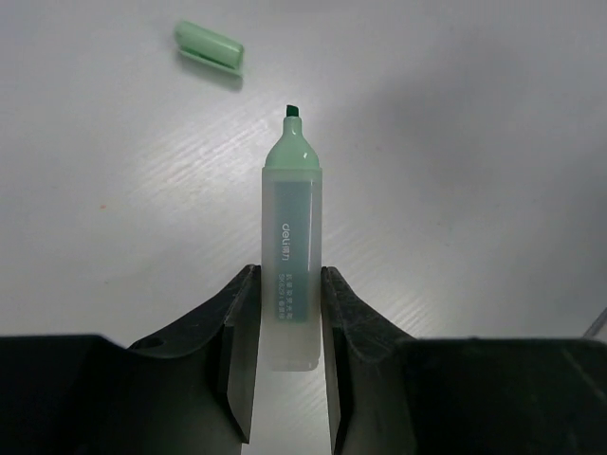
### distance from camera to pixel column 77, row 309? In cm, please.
19.4

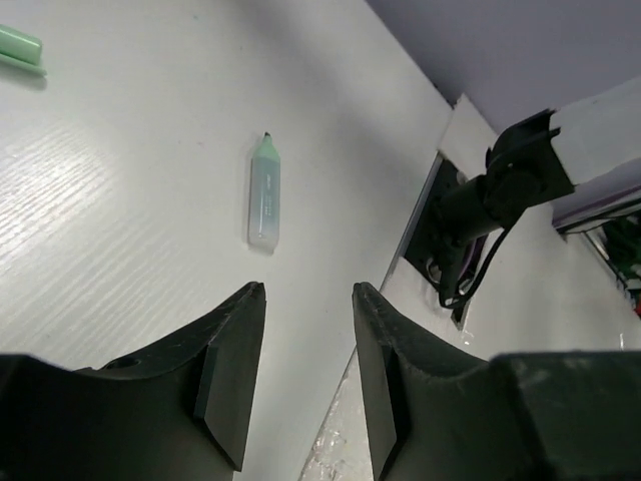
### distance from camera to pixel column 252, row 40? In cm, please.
37.3

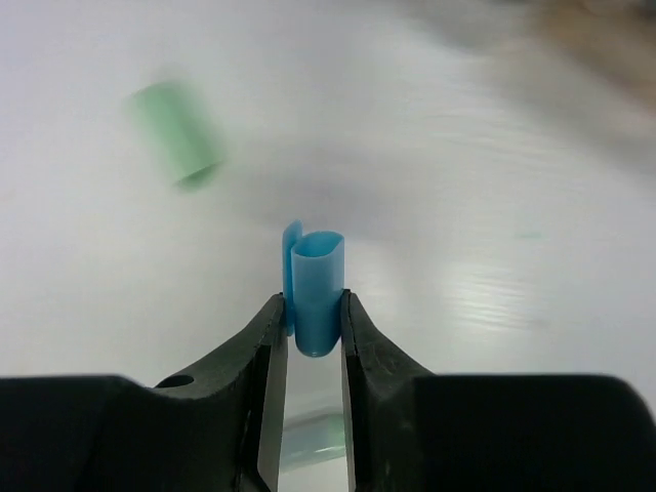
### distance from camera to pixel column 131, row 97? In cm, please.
18.4

